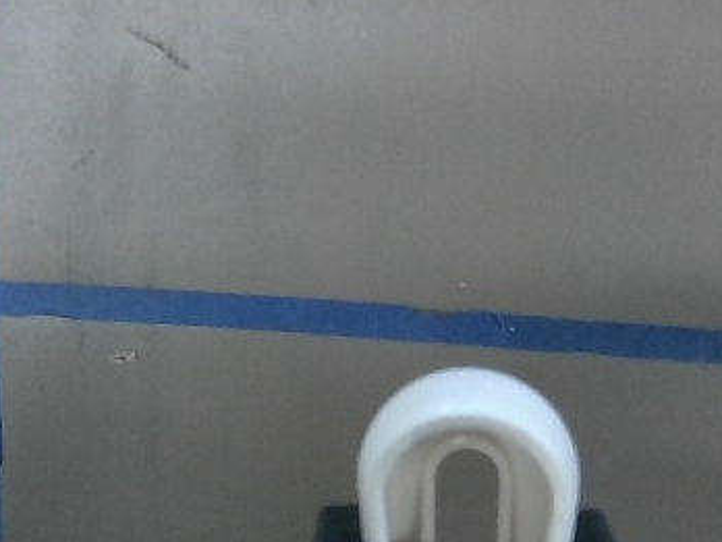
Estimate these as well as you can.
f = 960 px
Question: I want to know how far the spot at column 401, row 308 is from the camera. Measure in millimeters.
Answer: 256

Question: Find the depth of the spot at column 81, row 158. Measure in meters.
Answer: 0.257

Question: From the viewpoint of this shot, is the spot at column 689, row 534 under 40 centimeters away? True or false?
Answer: true

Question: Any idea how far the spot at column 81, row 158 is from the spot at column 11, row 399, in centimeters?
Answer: 6.9

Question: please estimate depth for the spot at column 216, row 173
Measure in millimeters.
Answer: 255

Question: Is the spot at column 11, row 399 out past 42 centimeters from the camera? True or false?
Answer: false

